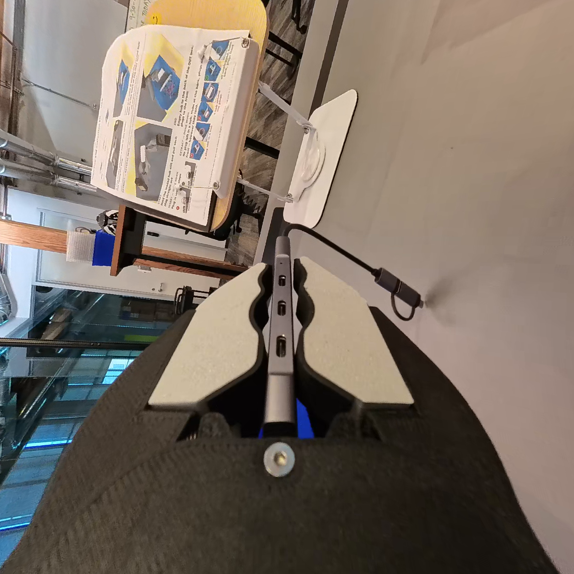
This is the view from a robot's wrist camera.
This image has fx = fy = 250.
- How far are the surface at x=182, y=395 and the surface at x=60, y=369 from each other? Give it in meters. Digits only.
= 5.04
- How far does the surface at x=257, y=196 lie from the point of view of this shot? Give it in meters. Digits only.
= 3.13
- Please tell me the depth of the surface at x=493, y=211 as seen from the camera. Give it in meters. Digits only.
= 0.21
